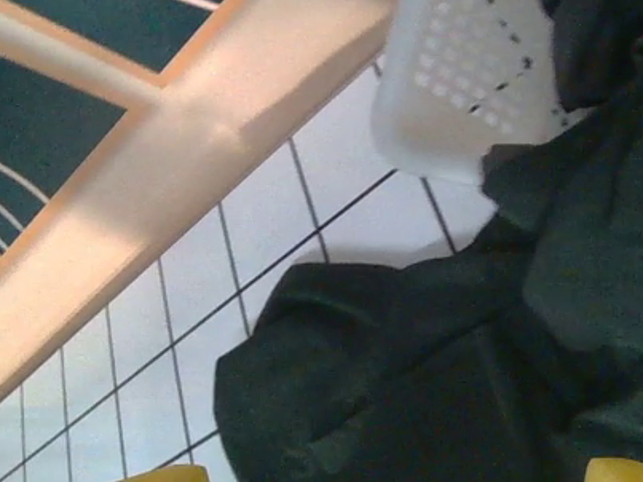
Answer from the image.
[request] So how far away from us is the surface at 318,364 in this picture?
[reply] The depth is 0.45m.
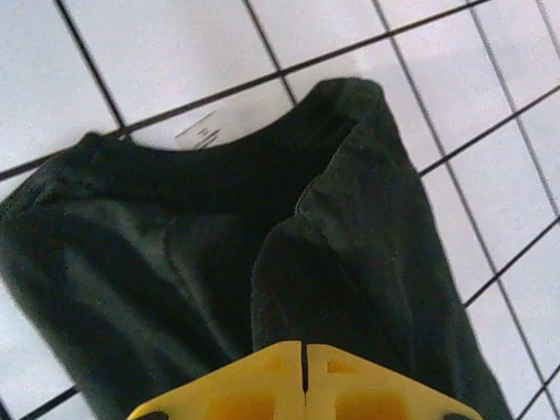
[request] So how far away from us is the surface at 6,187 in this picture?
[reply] The depth is 0.20m.
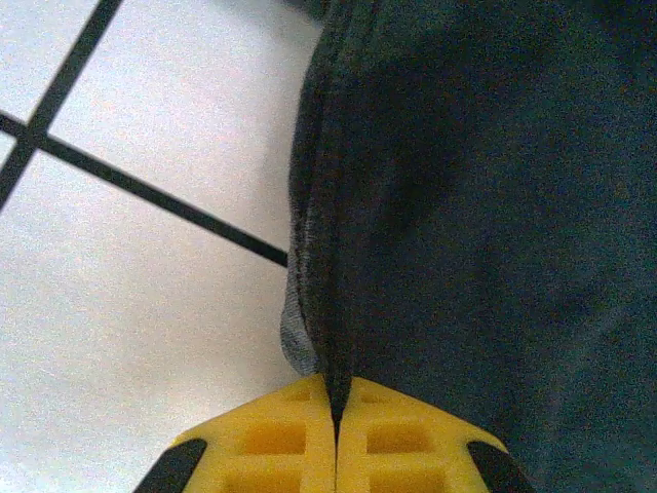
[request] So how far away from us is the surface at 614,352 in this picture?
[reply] The depth is 0.15m.
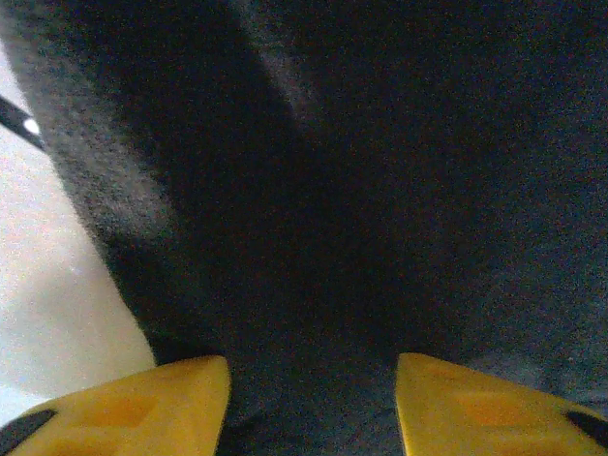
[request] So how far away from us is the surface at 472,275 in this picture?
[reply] The depth is 0.09m.
